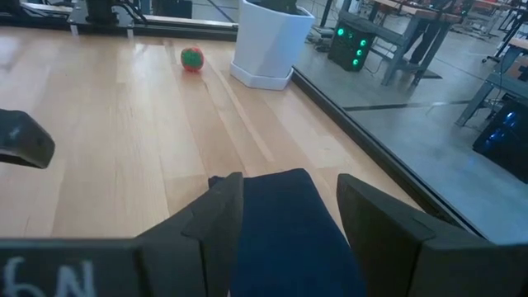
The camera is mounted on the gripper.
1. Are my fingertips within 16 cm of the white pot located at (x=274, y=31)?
No
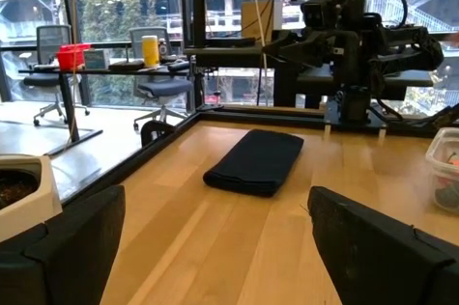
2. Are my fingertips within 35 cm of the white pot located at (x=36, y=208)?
Yes
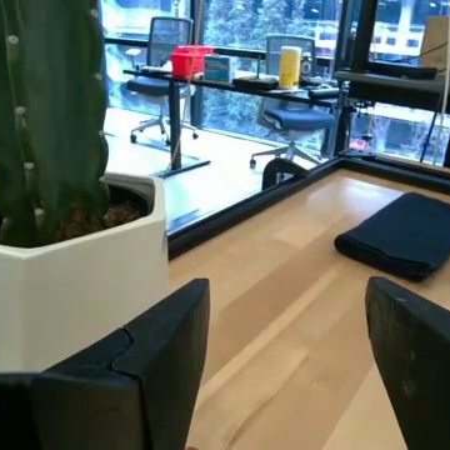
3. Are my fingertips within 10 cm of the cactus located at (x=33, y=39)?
No
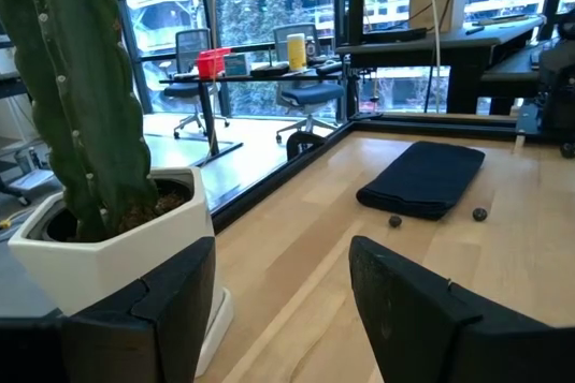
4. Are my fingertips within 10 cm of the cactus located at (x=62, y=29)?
No
